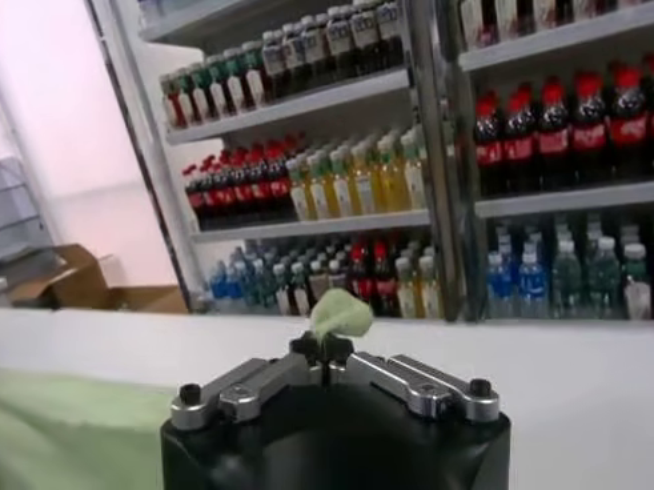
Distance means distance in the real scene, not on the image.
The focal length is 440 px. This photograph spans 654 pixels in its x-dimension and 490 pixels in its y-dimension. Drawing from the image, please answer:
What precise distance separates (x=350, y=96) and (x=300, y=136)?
0.39 metres

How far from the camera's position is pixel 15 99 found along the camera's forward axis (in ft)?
8.63

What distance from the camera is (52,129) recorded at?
8.509 ft

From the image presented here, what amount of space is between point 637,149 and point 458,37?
1.518 feet

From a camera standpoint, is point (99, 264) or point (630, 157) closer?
point (630, 157)

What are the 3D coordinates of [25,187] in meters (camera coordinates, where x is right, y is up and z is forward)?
(-2.047, 0.394, 2.903)

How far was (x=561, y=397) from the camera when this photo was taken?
1.196ft

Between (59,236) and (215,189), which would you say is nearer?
(215,189)

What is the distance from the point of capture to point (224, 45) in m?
1.64

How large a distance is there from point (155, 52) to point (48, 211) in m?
1.50

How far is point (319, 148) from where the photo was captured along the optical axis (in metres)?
1.44

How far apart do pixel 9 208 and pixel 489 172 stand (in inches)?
127.32

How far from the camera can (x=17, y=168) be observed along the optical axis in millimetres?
2868

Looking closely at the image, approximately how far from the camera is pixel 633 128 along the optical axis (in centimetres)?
95.1

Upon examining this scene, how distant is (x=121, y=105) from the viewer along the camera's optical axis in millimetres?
1398

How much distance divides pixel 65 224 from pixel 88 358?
2671 mm

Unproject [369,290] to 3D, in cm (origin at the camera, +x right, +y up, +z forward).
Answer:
(12.7, -13.9, 134.3)

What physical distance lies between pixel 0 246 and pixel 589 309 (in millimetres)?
3415

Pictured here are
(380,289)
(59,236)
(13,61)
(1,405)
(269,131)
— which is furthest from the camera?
(59,236)

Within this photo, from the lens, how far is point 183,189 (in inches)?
92.67

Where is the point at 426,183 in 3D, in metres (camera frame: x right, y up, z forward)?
(0.238, 0.148, 1.071)

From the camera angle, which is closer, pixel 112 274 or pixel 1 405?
pixel 1 405

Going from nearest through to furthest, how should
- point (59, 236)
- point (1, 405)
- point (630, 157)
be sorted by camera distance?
1. point (1, 405)
2. point (630, 157)
3. point (59, 236)
